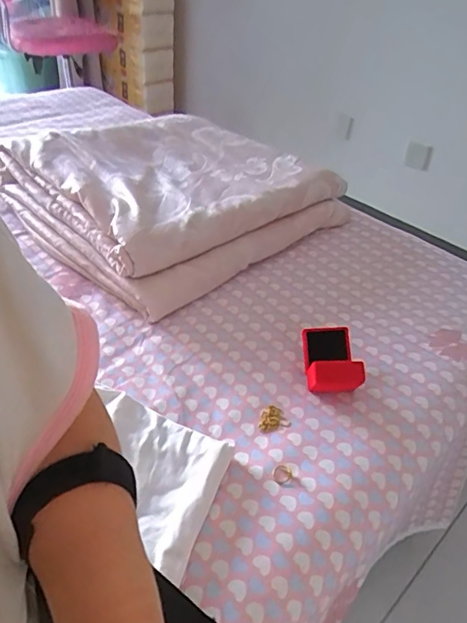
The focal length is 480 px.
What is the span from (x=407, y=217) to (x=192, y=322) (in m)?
1.436

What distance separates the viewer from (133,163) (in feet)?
2.993

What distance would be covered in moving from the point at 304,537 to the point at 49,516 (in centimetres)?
30.4

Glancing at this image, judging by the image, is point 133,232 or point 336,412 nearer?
point 336,412

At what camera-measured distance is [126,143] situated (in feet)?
3.217

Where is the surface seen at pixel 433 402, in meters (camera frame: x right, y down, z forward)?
(0.254, 0.116, 0.608)

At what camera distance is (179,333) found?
2.264ft

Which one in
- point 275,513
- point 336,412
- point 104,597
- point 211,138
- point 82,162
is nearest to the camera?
point 104,597

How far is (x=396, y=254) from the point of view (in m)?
0.869

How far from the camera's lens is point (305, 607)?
449 millimetres

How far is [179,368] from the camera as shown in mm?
642

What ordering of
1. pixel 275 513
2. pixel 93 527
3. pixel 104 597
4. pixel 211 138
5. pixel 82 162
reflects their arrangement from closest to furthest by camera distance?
pixel 104 597 < pixel 93 527 < pixel 275 513 < pixel 82 162 < pixel 211 138

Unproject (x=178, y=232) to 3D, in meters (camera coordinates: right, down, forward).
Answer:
(-0.084, -0.122, 0.736)

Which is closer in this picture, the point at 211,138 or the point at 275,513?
the point at 275,513

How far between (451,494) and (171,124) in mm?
903

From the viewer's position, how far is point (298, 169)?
89.6 centimetres

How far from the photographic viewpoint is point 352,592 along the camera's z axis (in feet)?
1.681

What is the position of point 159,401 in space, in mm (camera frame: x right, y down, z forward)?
(-93, 113, 603)

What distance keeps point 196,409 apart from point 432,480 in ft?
1.525

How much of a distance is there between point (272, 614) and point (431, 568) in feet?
2.777

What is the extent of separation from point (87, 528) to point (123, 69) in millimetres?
2153

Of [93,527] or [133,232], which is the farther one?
[133,232]

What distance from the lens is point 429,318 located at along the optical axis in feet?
2.407
